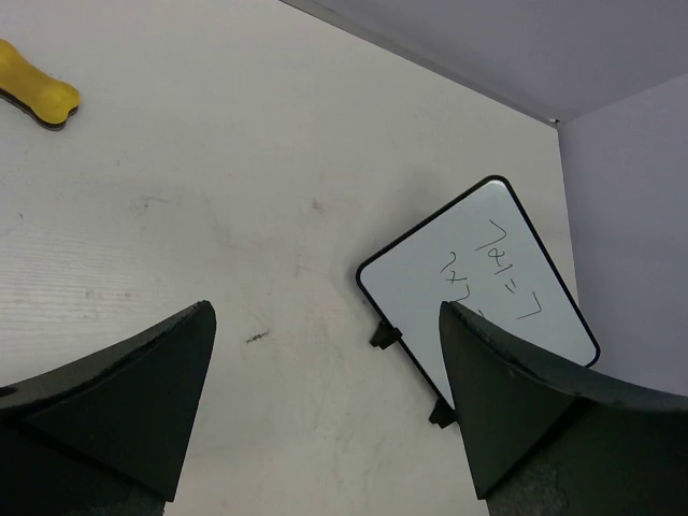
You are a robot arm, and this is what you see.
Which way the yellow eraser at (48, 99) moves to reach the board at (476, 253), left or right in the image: right.
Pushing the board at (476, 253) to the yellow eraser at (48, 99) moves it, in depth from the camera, closer
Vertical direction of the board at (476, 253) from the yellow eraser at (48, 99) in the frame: down
